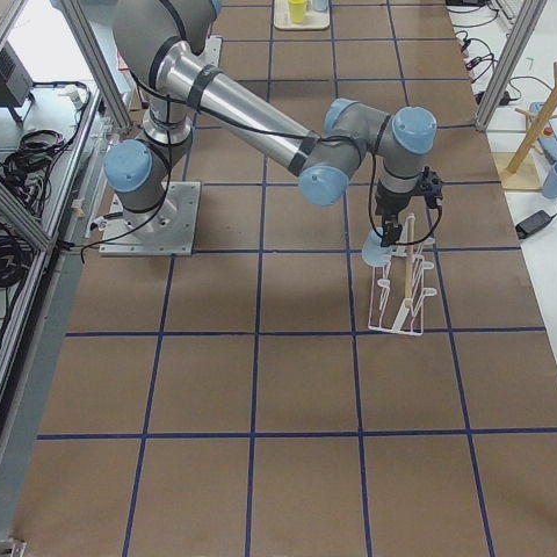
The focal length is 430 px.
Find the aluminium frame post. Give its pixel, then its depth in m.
(511, 63), 1.196 m
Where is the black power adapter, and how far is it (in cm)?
(541, 218), 129.8 cm
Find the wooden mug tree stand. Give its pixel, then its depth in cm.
(521, 168), 139.8 cm
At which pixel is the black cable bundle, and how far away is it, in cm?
(2, 262), 199.1 cm
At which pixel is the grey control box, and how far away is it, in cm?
(8, 84), 219.3 cm
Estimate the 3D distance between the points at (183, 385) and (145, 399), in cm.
8.9
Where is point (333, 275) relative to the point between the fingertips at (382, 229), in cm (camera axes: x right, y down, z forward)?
-10.5, 11.0, 13.6
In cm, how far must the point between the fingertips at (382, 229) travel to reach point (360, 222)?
22.4
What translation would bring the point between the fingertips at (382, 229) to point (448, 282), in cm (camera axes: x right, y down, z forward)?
19.6, 12.8, 11.9
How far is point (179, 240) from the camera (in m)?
1.183
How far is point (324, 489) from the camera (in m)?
0.889
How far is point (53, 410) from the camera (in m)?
0.972
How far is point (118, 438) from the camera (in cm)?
94.2
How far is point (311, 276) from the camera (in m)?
1.141
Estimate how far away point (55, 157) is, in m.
2.216
